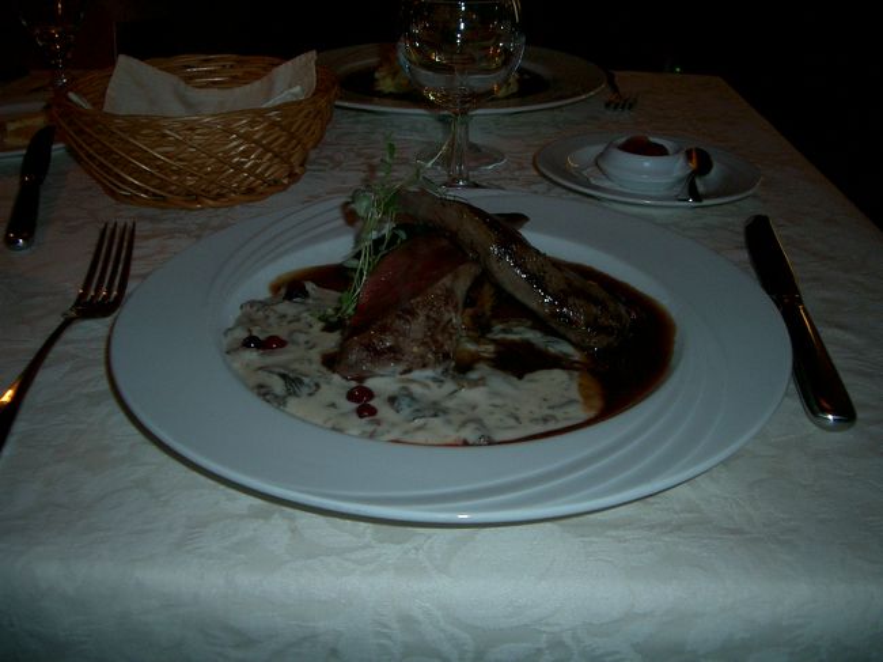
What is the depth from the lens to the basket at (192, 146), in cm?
62.2
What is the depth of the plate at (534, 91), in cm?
83.3
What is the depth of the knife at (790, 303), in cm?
47.1
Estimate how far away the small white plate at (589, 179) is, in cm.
62.5
